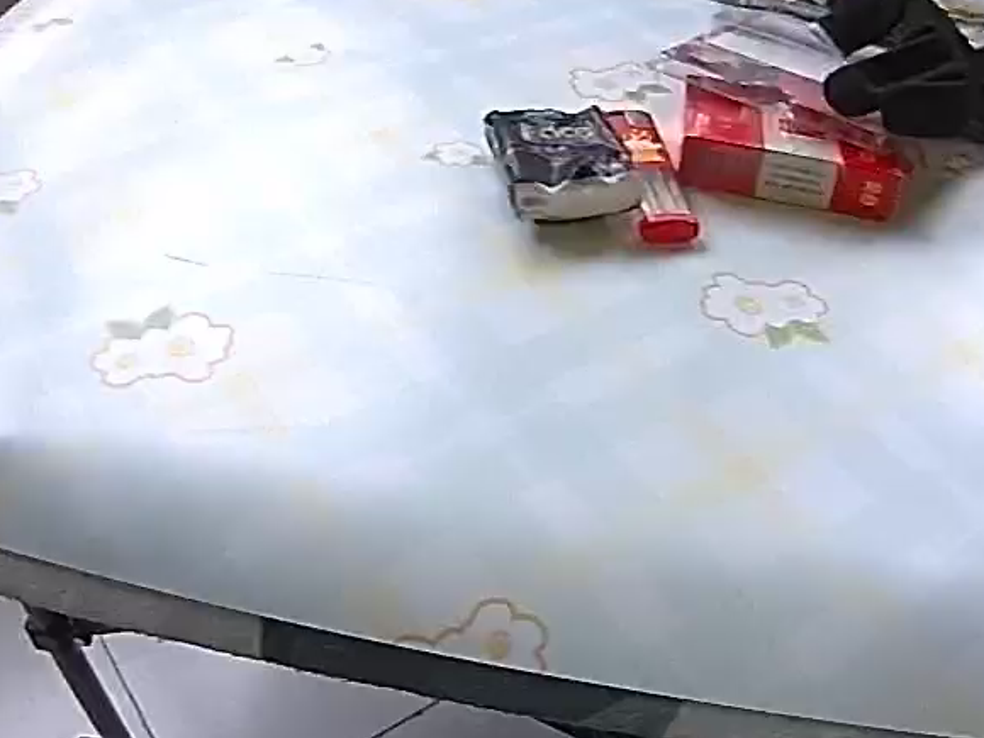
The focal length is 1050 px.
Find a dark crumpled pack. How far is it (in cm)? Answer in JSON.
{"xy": [557, 158], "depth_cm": 36.6}
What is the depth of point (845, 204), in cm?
39.1
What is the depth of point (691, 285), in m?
0.354
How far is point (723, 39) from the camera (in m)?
0.437
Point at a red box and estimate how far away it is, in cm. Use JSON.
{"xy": [791, 158], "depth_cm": 38.1}
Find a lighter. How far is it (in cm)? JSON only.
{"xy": [655, 180], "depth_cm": 38.0}
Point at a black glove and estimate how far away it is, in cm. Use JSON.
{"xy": [918, 70], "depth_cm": 39.3}
